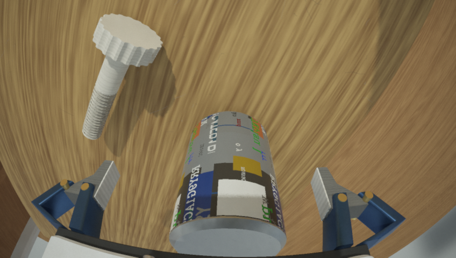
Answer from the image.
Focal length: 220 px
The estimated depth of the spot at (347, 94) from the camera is 0.18 meters.
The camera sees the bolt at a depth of 0.11 meters.
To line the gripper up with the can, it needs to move 0.01 meters right.
